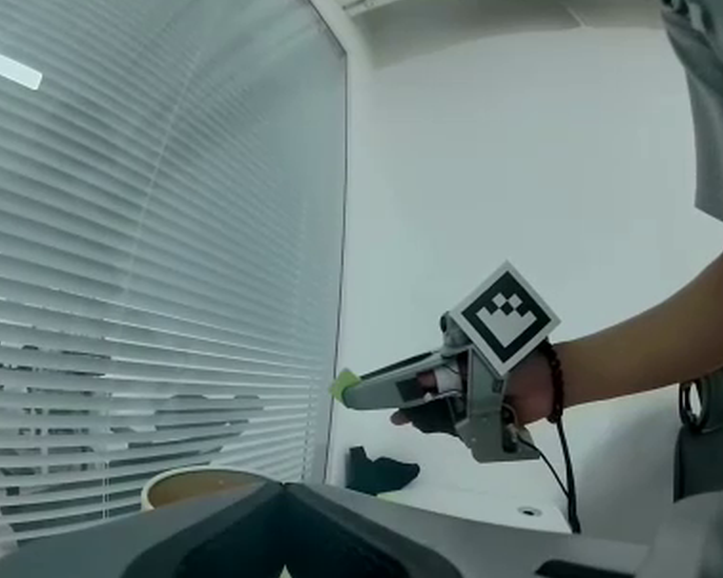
Taking depth into account, what's the distance between the spot at (123, 287) and the spot at (294, 105), in millimeters? Use a full sentence. A string stretched from the spot at (123, 287) to the spot at (294, 105) would measure 667 mm.
Taking depth into account, what's the distance between the spot at (222, 132) and the spot at (521, 353), in millimeters? Use a full sentence. A string stretched from the spot at (222, 132) to the spot at (521, 353) would measure 567 mm.
Taking depth into account, what's the distance between the spot at (216, 227) and the spot at (464, 485), in millimeters? Use a full sentence. A string stretched from the spot at (216, 227) to the spot at (464, 485) would measure 959 mm.
Report the depth value at the spot at (464, 485). (in millimeters) Use a full sentence. The picture puts the spot at (464, 485) at a depth of 763 mm.
Compute the depth of the spot at (56, 227) in camera coordinates. (in millimeters) Use a full sentence. The estimated depth of the spot at (56, 227) from the camera is 211 mm.
Let me know the depth of the spot at (521, 353). (in millimeters) Use a full sentence. The range from the camera to the spot at (521, 353) is 212 mm.
